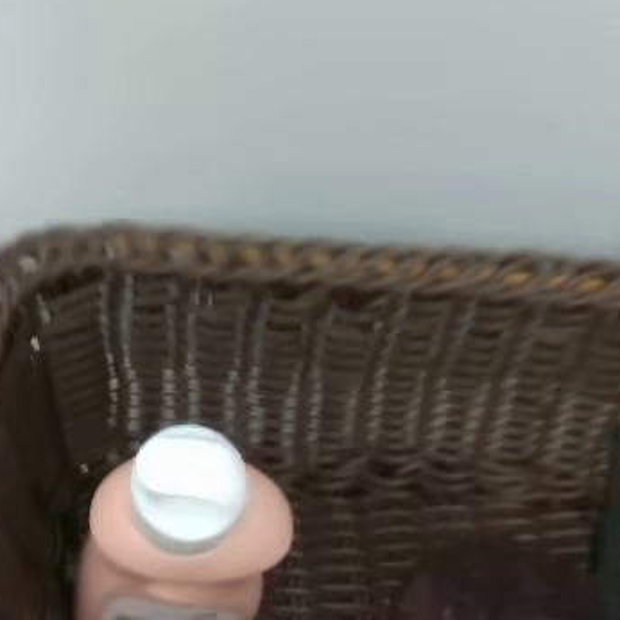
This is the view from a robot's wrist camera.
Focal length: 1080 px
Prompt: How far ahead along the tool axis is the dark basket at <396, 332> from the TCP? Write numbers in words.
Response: One hundred ninety-nine millimetres

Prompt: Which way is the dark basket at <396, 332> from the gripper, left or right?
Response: Right

